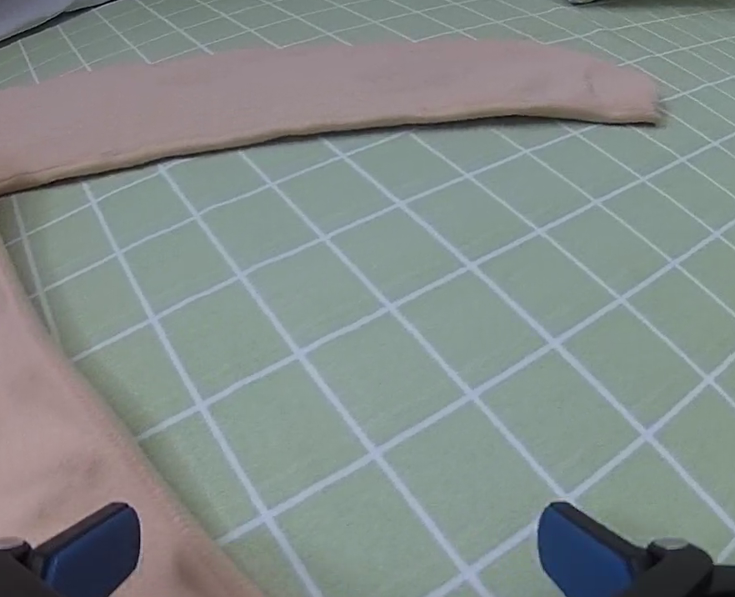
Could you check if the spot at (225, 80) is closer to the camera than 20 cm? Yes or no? no
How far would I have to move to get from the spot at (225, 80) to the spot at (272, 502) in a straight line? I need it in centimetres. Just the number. 27.3
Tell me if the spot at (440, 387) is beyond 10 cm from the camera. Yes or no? yes
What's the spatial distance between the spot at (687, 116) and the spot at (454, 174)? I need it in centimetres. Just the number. 17.1
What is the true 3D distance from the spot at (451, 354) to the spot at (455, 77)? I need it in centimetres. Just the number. 20.1
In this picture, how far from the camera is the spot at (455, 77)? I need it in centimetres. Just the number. 34.5
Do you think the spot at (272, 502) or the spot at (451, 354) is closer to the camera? spot at (272, 502)
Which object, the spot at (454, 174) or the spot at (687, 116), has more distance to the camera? spot at (687, 116)
